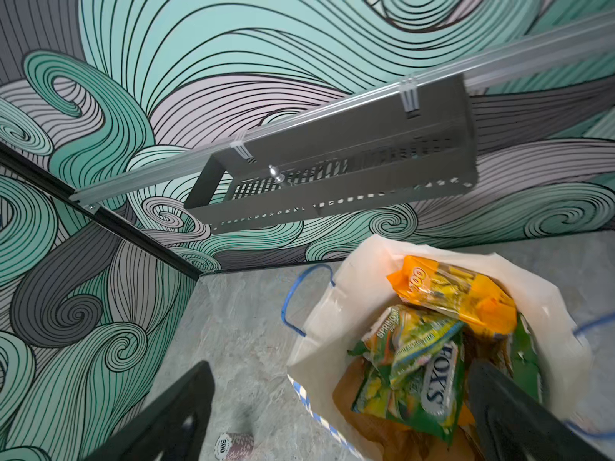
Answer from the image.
Point to the orange packet.
column 456, row 295
What distance separates pixel column 44, row 127 from the camera?
57.2 centimetres.
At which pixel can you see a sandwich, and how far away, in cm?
This image doesn't seem to have a sandwich in it.
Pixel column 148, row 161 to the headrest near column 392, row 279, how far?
I can't find the headrest in this picture.
